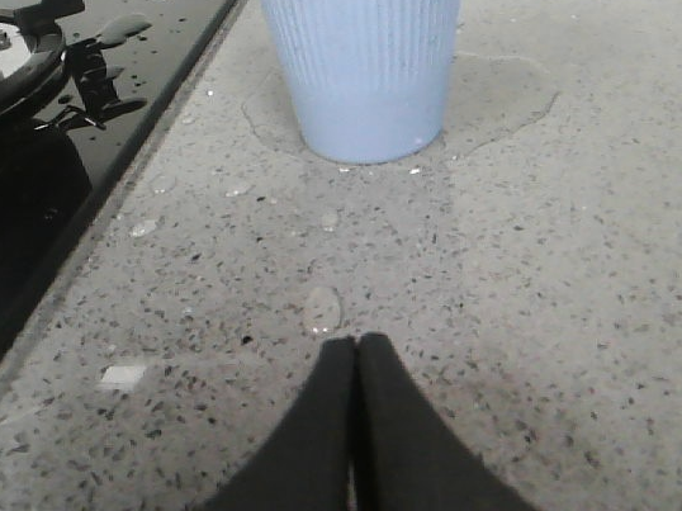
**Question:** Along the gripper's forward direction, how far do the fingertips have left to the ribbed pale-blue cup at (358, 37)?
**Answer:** 9.9 cm

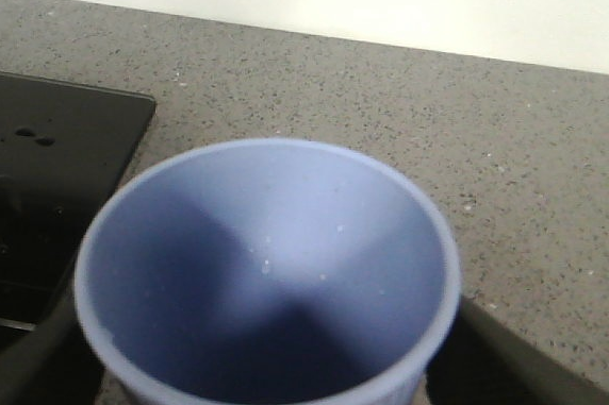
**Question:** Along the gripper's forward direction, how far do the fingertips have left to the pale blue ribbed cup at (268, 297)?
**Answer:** 3.0 cm

